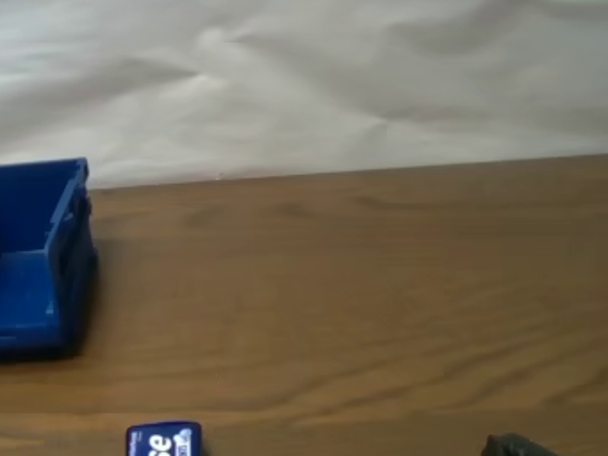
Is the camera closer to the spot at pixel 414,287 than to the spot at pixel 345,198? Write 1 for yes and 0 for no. 1
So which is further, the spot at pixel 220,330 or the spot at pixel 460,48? The spot at pixel 460,48
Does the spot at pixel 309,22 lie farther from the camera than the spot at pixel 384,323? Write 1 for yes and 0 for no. 1
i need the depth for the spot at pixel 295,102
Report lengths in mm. Approximately 593mm
